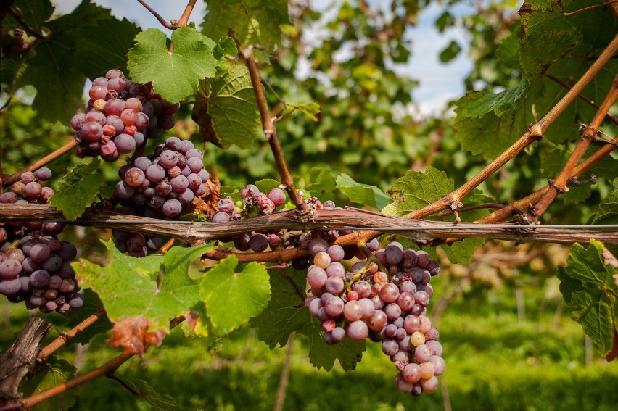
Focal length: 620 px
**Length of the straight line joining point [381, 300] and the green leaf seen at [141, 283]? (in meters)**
0.187 meters

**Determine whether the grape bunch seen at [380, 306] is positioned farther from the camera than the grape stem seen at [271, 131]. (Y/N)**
Y

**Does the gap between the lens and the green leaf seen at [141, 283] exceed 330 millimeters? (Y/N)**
Y

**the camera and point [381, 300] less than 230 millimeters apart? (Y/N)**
N

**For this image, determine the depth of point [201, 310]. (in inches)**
18.4 inches

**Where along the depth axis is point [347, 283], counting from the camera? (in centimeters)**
48.1 centimeters

